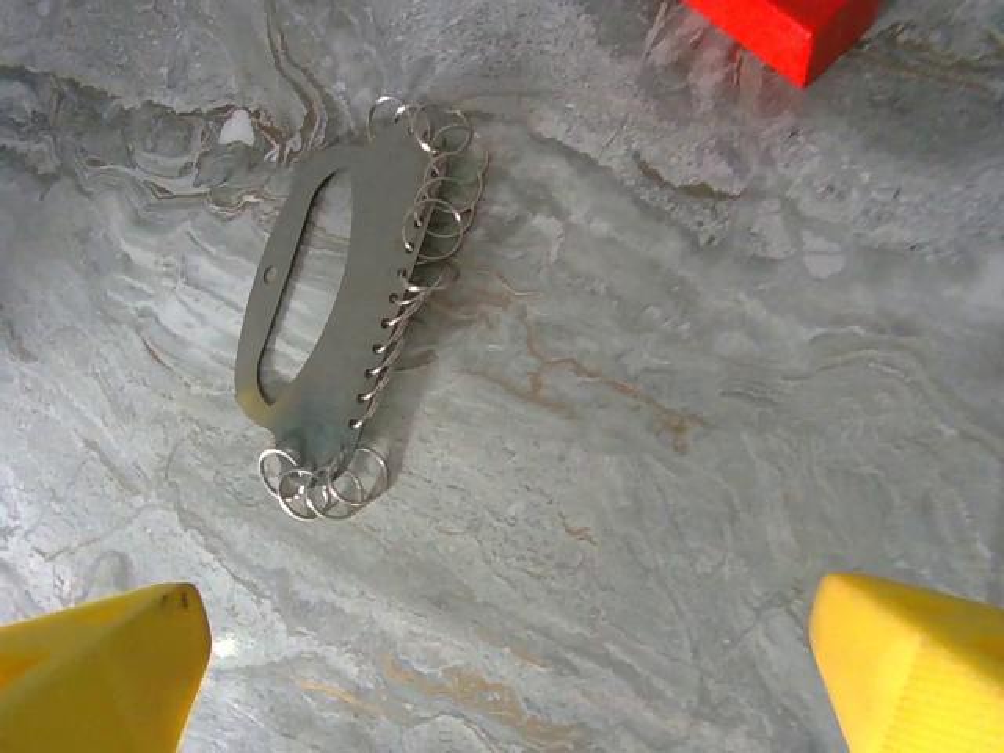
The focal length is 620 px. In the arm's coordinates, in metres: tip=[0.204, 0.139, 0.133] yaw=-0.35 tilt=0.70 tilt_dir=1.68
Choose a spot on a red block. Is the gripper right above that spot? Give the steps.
Red block: pixel (800, 38)
Where the gripper would land: (637, 540)
Error right in the picture: about 0.062 m
Error up in the picture: about 0.146 m
Picture right, in the arm's axes = (cos(yaw), sin(yaw)) = (cos(-0.35), sin(-0.35)) = (0.939, -0.343)
Picture up, in the arm's axes = (-sin(yaw), cos(yaw)) = (0.343, 0.939)
Move = error right * picture right + error up * picture up = 0.062 * (0.939, -0.343) + 0.146 * (0.343, 0.939) = (0.108, 0.116) m
Target = tip + move = (0.204, 0.139) + (0.108, 0.116) = (0.312, 0.255) m
Length of the move = sqrt(0.108^2 + 0.116^2) = 0.158 m
Lined up (within 0.02 m)? 0.158 >= 0.02, so no
